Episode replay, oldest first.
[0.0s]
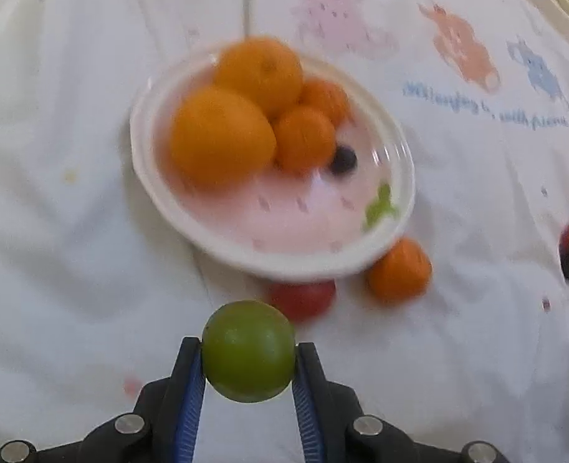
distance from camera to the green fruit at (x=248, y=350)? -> 105 millimetres
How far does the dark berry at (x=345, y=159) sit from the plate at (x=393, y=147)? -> 43 millimetres
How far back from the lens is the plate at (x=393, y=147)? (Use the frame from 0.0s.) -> 286 millimetres
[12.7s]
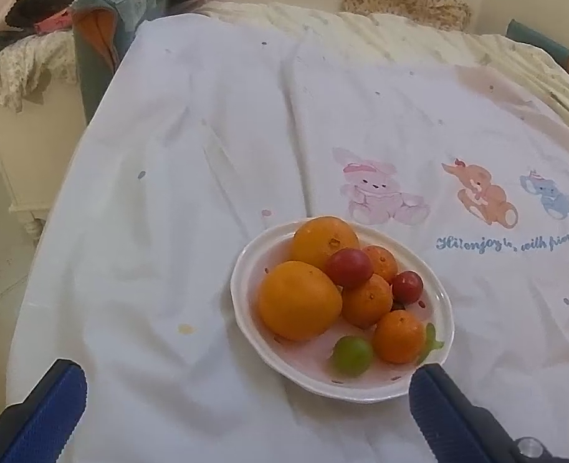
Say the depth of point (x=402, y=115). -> 644 millimetres
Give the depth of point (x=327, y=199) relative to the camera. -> 444 millimetres
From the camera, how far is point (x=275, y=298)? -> 282 millimetres
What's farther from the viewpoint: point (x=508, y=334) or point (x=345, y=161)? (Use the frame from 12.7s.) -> point (x=345, y=161)
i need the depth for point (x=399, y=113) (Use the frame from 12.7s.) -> 647 millimetres
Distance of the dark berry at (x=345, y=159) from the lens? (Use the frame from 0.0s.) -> 277 millimetres
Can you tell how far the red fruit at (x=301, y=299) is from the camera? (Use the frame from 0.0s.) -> 214 millimetres
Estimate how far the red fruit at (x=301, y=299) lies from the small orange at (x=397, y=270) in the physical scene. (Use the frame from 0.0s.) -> 65 millimetres
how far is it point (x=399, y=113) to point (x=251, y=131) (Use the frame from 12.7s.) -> 294 millimetres
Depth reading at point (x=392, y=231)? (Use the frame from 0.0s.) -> 245 millimetres
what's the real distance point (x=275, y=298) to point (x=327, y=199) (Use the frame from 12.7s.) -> 192 millimetres
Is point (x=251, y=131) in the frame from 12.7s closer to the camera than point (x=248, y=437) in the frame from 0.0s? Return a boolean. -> false
